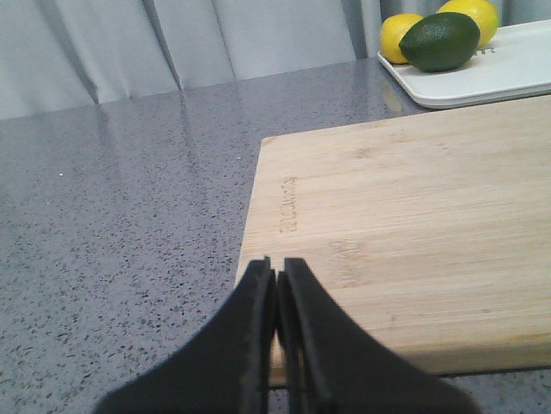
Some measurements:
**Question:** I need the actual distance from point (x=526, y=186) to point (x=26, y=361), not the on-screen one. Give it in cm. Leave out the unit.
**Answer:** 27.4

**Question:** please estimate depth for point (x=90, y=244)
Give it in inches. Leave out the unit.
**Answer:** 11.6

